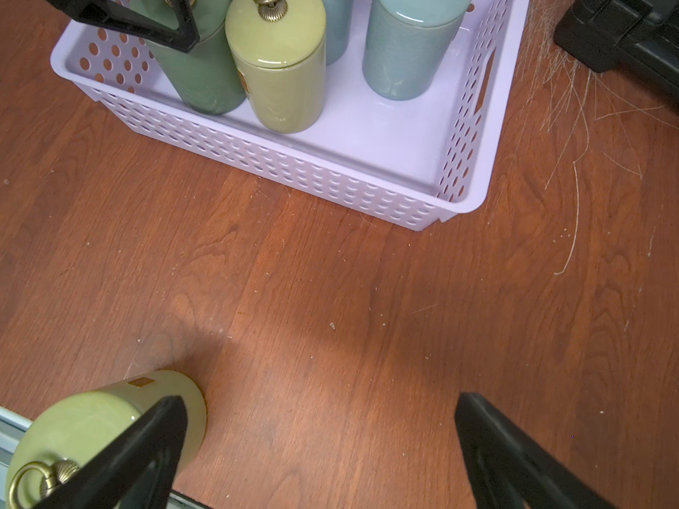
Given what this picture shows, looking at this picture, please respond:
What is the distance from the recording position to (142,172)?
0.272m

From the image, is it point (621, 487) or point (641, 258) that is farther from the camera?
point (641, 258)

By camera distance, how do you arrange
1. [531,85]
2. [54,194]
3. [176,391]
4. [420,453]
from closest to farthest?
1. [176,391]
2. [420,453]
3. [54,194]
4. [531,85]

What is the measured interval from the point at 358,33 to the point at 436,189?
19.0 cm

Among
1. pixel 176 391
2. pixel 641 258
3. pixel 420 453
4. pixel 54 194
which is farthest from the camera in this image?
pixel 641 258

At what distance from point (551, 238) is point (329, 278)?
0.216 meters

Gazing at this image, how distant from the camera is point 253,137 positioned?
7.85 inches

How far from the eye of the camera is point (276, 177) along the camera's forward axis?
260mm

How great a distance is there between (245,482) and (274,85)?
29.9cm

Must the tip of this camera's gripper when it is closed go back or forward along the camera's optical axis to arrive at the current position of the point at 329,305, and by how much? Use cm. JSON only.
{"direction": "forward", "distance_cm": 16.3}

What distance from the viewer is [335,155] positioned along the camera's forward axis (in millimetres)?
286

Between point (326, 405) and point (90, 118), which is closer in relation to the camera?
point (326, 405)

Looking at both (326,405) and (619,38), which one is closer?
(326,405)

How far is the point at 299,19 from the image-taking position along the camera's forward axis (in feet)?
0.682

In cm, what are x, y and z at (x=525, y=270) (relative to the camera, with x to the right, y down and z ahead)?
(17.2, 1.4, 27.6)

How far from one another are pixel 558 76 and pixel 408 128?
0.179 meters

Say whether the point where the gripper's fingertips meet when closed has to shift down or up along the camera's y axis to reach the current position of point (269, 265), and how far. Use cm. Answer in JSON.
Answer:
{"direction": "up", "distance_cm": 4.0}

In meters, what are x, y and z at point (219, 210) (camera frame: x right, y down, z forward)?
(-0.117, -0.040, 0.270)

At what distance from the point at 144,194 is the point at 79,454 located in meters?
0.204

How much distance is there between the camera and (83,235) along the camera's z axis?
10.08 inches

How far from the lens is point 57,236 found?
0.833 ft

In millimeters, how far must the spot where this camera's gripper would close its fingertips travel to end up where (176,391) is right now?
167

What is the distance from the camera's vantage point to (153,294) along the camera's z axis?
9.85 inches

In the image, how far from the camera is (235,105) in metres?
0.287

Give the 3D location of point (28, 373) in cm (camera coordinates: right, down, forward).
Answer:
(-26.7, 9.5, 23.0)

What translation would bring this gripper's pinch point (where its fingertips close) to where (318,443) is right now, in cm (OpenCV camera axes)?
(-1.4, 9.6, 14.1)

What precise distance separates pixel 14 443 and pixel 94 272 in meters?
0.137
